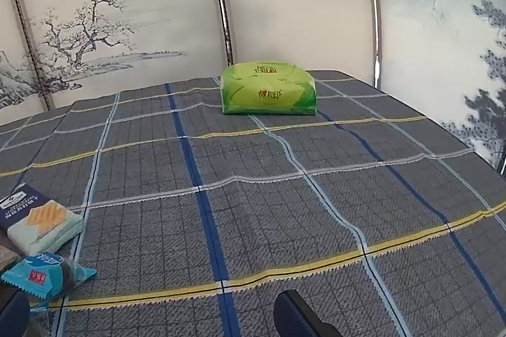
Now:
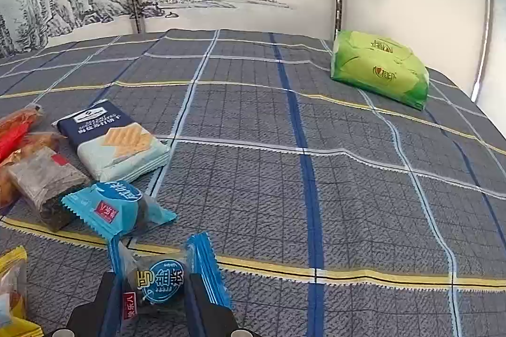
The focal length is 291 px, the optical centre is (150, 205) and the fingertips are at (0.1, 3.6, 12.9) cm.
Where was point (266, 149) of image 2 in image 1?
[166, 196]
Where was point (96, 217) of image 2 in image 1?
[31, 283]
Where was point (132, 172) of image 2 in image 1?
[54, 243]
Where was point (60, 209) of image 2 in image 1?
[2, 285]
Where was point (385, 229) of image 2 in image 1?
[283, 230]
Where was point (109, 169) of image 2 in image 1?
[35, 245]
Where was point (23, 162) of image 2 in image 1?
out of view
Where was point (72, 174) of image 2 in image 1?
[6, 254]
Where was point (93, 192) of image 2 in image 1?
[24, 264]
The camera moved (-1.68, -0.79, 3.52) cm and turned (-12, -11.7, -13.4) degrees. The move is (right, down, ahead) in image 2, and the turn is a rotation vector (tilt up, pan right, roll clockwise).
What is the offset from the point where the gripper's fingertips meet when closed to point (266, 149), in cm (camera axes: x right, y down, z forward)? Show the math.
Same point in image 1: (166, 196)
Lens distortion: too large to triangulate
Depth: about 20.8 cm
Right of the camera: about 8.9 cm
Down from the camera: about -4.4 cm
Offset = (right, down, depth) - fingertips = (8.9, -4.4, 20.8) - (0.1, 3.6, 12.9) = (8.8, -8.0, 7.9) cm
Between the fingers? no
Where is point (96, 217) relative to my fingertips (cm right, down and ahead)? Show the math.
Same point in image 1: (31, 283)
Lens distortion: too large to triangulate
Depth: about 14.4 cm
Right of the camera = (x - centre x) * depth / focal length = (96 - 150) * 14.4 / 291 = -2.7 cm
Down from the camera = (y - centre y) * depth / focal length = (217 - 205) * 14.4 / 291 = 0.6 cm
Offset = (right, down, depth) - fingertips = (-2.7, 0.6, 14.4) - (0.1, 3.6, 12.9) = (-2.8, -3.0, 1.5) cm
Between the fingers? no
